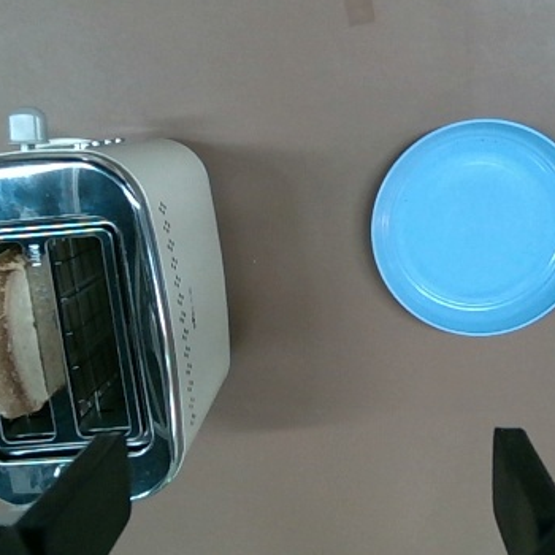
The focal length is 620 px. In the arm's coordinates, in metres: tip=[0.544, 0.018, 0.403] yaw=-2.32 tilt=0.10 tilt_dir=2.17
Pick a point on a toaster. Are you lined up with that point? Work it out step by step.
Toaster: at (111, 218)
Where the gripper would land: (352, 195)
Error right in the image ~ -0.148 m
Error up in the image ~ 0.018 m (as if seen from straight overhead; perspective puts the point's pixel below the landing spot)
Image right, in the arm's axes = (cos(yaw), sin(yaw)) = (cos(-2.32), sin(-2.32)) = (-0.681, -0.732)
Image up, in the arm's axes = (-sin(yaw), cos(yaw)) = (0.732, -0.681)
Move = error right * image right + error up * image up = -0.148 * (-0.681, -0.732) + 0.018 * (0.732, -0.681) = (0.114, 0.096) m
Goal = tip + move = (0.544, 0.018) + (0.114, 0.096) = (0.658, 0.114) m
Length of the move = sqrt(0.114**2 + 0.096**2) = 0.149 m
Lined up (within 0.02 m)? 0.149 >= 0.02, so no
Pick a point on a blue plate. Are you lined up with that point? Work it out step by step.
Blue plate: at (481, 227)
Where the gripper would land: (352, 195)
Error right in the image ~ 0.118 m
Error up in the image ~ -0.030 m
Image right, in the arm's axes = (cos(yaw), sin(yaw)) = (cos(-2.32), sin(-2.32)) = (-0.681, -0.732)
Image up, in the arm's axes = (-sin(yaw), cos(yaw)) = (0.732, -0.681)
Move = error right * image right + error up * image up = 0.118 * (-0.681, -0.732) + (-0.030) * (0.732, -0.681) = (-0.102, -0.066) m
Goal = tip + move = (0.544, 0.018) + (-0.102, -0.066) = (0.442, -0.048) m
Length of the move = sqrt((-0.102)**2 + (-0.066)**2) = 0.121 m
Lined up (within 0.02 m)? 0.121 >= 0.02, so no
